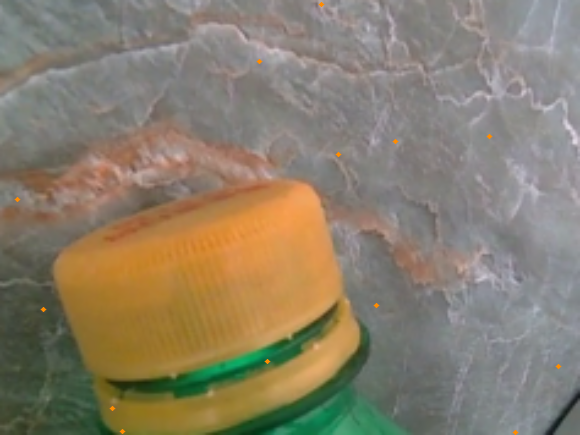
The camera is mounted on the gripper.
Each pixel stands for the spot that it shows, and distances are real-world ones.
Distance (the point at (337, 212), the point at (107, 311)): 2 in
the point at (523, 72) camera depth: 5 in
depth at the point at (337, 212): 4 in
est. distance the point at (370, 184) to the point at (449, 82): 1 in
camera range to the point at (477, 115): 5 in
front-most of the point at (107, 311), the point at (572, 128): The point at (107, 311)
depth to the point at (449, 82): 5 in
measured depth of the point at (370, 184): 4 in
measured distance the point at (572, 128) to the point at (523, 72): 1 in
